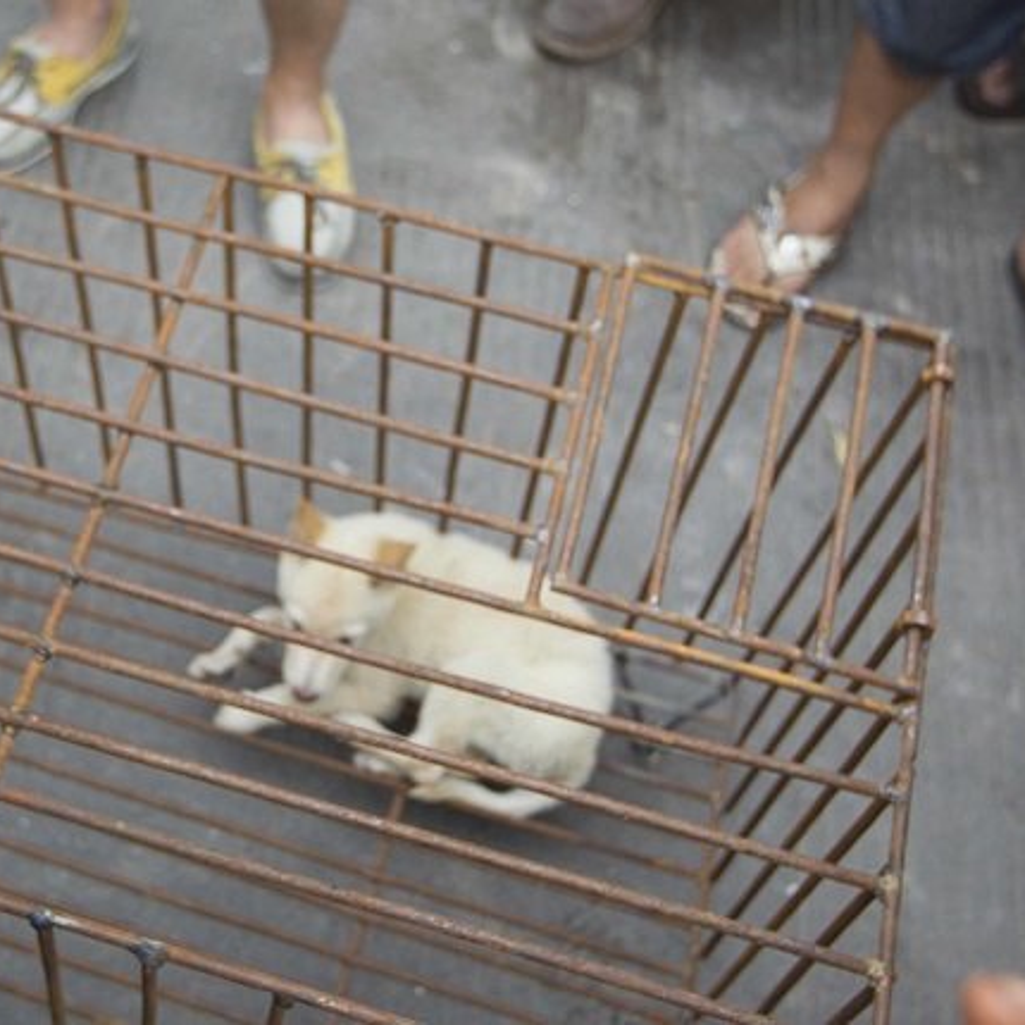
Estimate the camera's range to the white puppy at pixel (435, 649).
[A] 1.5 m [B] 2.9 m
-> [A] 1.5 m
